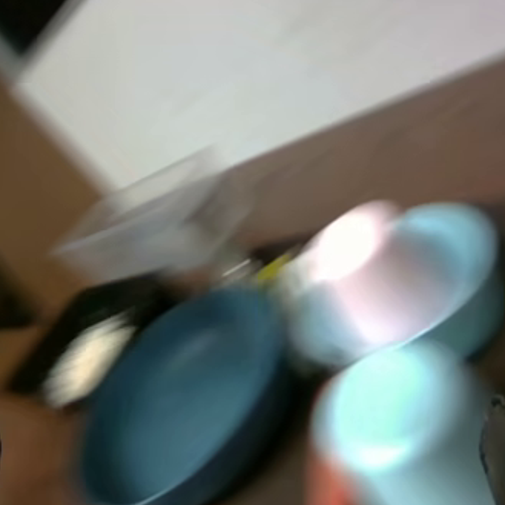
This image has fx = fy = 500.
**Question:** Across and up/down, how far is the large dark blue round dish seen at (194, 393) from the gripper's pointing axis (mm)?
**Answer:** Left: 32 mm / down: 211 mm.

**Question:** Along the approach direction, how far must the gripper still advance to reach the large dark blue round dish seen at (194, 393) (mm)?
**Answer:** 268 mm.

